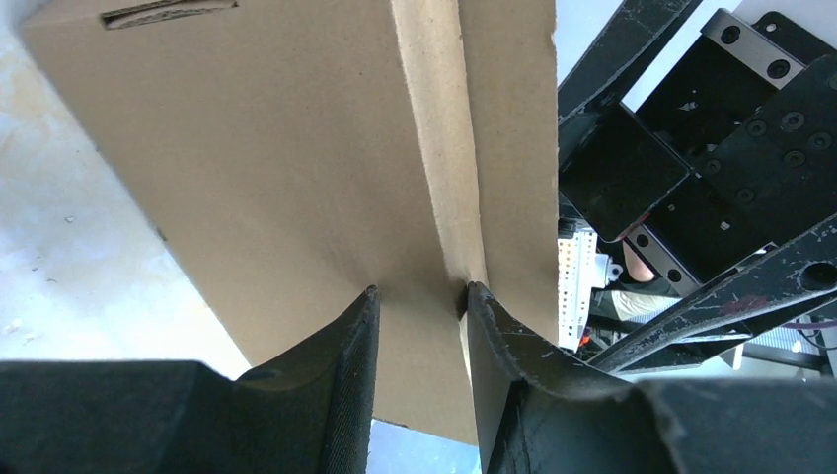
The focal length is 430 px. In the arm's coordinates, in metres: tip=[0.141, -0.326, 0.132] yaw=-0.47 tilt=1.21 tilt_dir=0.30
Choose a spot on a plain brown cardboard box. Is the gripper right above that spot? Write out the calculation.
Plain brown cardboard box: at (274, 113)
Where the gripper would land: (425, 292)
Gap right in the image ≈ -0.040 m
Gap up in the image ≈ 0.058 m
Image right, in the arm's axes = (cos(yaw), sin(yaw)) = (cos(-0.47), sin(-0.47)) = (0.892, -0.453)
Image up, in the arm's axes = (-sin(yaw), cos(yaw)) = (0.453, 0.892)
Move = gap right × image right + gap up × image up = -0.040 × (0.892, -0.453) + 0.058 × (0.453, 0.892) = (-0.009, 0.070) m
New position = tip + move = (0.141, -0.326) + (-0.009, 0.070) = (0.132, -0.256) m
Length of the move = √((-0.009)² + 0.070²) = 0.071 m
Lined up (within 0.02 m)? 0.071 ≥ 0.02, so no
